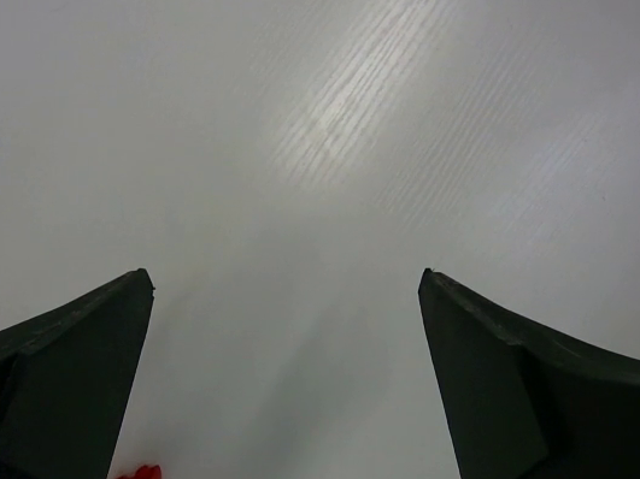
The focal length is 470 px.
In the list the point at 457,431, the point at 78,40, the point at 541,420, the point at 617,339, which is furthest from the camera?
the point at 617,339

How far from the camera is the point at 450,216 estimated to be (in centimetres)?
30.5

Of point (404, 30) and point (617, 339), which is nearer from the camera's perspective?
point (404, 30)

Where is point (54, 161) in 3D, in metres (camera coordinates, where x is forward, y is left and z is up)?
(0.288, 0.167, 0.049)

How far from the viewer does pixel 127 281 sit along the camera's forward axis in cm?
13.3

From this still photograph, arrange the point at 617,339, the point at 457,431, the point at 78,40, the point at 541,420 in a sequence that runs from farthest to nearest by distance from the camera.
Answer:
1. the point at 617,339
2. the point at 78,40
3. the point at 457,431
4. the point at 541,420

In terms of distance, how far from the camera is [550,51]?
0.301 metres

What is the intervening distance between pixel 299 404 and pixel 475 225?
162 mm

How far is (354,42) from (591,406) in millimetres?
272

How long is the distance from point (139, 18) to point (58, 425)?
0.871ft

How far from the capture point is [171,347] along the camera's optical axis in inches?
11.85

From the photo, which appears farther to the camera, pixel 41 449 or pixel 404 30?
pixel 404 30

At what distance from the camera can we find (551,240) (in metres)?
0.310

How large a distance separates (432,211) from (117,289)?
22.1 centimetres

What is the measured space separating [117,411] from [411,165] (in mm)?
229

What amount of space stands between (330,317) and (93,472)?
0.204 m

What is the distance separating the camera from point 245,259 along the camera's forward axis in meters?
0.299

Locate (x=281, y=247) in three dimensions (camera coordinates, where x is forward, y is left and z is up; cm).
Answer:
(30.0, 2.5, -0.5)

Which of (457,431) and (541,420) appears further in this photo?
(457,431)

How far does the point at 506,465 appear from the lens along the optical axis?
91 mm

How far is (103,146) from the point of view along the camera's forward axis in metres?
0.289

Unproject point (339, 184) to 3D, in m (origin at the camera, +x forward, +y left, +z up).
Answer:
(0.299, -0.012, 0.035)

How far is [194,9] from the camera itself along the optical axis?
28.6 centimetres
